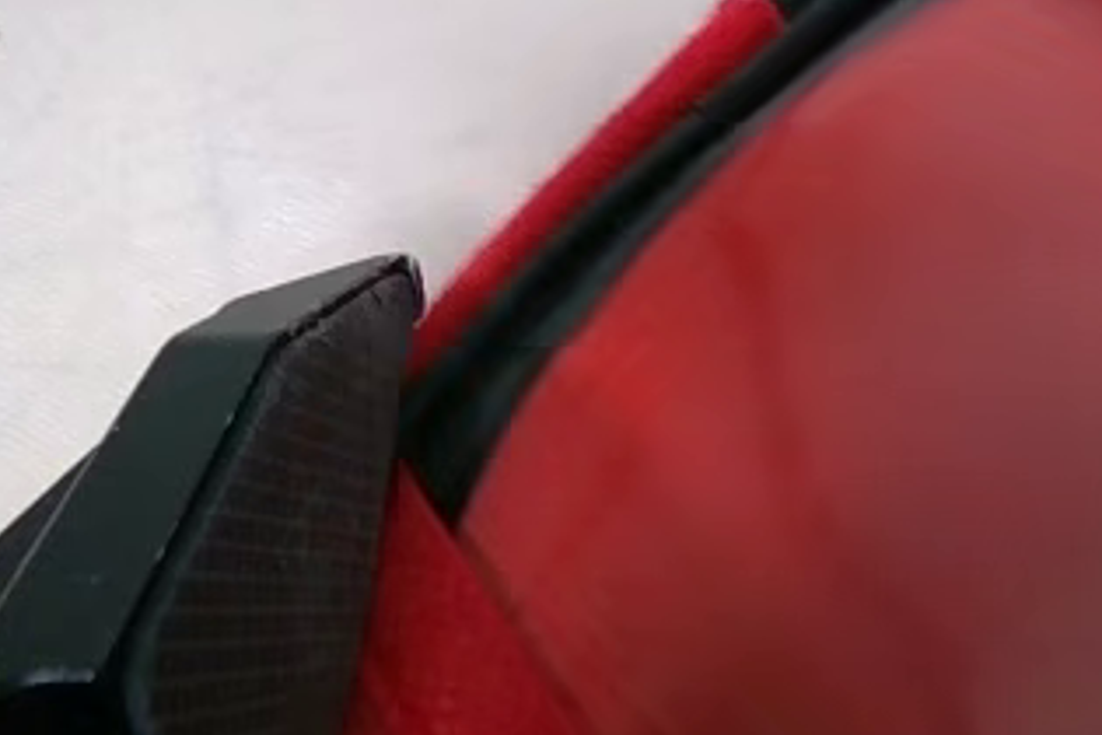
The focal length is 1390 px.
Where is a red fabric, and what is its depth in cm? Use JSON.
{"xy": [746, 19], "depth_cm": 11.3}
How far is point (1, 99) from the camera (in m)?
0.137
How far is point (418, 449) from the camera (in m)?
0.094
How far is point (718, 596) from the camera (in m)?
0.089
